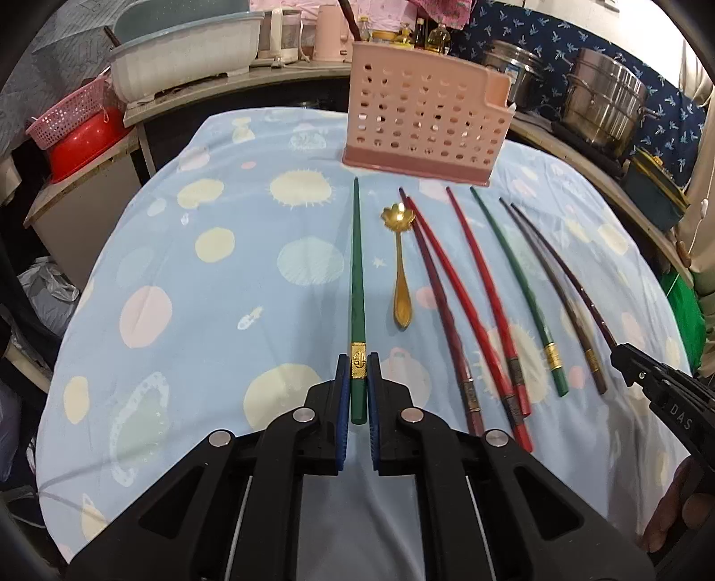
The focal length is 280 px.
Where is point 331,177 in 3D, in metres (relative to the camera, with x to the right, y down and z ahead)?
(-0.028, -0.119, 0.272)

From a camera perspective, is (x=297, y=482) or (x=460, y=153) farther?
(x=460, y=153)

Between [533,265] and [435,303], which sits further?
[533,265]

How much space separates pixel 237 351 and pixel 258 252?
81 mm

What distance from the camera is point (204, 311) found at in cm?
15.9

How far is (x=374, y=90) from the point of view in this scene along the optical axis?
22.4 centimetres

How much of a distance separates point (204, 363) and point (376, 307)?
0.370 ft

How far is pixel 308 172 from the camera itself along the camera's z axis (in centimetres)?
27.5

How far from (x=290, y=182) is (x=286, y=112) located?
0.225 m

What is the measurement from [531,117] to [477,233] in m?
0.945

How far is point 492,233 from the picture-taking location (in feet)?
0.792

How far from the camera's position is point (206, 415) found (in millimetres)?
119

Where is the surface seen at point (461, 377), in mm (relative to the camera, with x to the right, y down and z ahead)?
(61, 51, 148)

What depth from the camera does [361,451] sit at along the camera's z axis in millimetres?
120

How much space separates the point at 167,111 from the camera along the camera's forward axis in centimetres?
38.5

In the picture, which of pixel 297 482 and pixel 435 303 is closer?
pixel 297 482

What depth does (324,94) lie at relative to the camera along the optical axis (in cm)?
73.9

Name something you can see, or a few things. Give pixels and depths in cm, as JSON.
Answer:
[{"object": "pink holder", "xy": [425, 112], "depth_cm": 23.6}]
